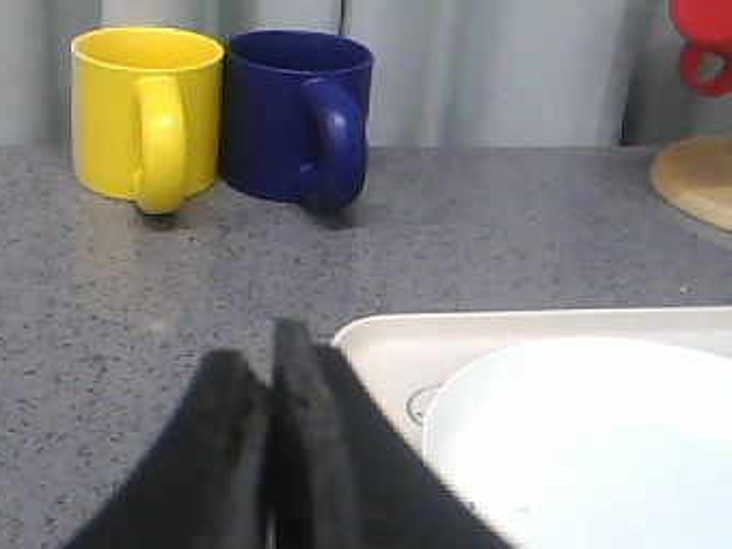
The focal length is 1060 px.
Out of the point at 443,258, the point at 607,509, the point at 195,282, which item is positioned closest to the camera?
the point at 607,509

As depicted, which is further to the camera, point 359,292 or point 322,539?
point 359,292

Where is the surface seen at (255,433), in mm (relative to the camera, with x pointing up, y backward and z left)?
(-16, -106, 11)

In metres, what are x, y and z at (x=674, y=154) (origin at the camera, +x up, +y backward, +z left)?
(0.080, -0.714, -0.201)

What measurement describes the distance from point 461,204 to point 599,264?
3.69 inches

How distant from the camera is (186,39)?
2.064 feet

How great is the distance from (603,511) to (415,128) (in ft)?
1.226

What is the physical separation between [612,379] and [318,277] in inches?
6.09

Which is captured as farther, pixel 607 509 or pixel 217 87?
pixel 217 87

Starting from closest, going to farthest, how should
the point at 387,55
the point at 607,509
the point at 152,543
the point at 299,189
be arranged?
the point at 152,543, the point at 607,509, the point at 299,189, the point at 387,55

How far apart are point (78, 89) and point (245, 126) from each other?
0.322 feet

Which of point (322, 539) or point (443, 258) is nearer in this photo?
point (322, 539)

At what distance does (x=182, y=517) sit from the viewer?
82 millimetres

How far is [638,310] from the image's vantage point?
518 mm

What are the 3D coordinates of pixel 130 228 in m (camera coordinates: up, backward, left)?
(0.025, -0.572, 0.129)

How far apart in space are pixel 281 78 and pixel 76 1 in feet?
0.547

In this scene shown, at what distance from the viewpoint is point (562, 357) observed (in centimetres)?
45.8

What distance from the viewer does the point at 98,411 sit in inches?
16.70

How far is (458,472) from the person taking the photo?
0.404 m

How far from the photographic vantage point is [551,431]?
440mm

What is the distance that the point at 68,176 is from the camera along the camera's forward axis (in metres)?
0.626

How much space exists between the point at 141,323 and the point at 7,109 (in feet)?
0.806

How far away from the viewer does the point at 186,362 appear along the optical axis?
1.518 feet
